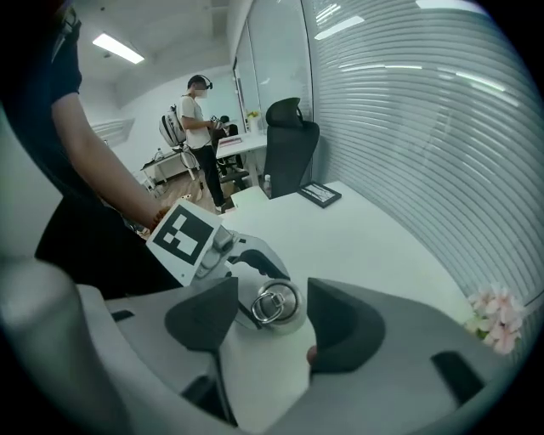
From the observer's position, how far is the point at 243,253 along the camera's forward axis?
0.189m

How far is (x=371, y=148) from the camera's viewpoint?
368 millimetres

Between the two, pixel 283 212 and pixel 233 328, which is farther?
pixel 283 212

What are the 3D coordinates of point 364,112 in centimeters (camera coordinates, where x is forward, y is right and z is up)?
(32.4, 32.7, 36.6)

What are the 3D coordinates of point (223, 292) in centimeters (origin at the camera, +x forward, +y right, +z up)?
(7.6, -3.2, -5.2)

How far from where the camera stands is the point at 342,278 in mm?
254

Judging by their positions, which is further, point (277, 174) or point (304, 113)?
point (277, 174)

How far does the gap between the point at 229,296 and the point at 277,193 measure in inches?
34.00

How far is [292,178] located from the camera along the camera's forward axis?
2.429 ft

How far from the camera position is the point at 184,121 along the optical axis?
974 millimetres

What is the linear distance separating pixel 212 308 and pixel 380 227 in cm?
46.8

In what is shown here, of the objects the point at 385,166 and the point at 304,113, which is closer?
the point at 385,166

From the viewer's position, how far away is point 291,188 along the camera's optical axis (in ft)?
2.513

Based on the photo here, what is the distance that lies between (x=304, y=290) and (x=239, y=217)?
30.8 cm

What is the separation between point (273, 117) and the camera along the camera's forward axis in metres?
0.689

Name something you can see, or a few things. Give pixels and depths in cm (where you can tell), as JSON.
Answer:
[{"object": "office chair", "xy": [287, 144], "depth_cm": 71.0}, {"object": "lid", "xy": [276, 305]}, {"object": "standing person", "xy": [200, 127], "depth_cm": 109.0}]

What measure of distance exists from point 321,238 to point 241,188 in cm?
86.7

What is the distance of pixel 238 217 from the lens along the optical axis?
17.46 inches
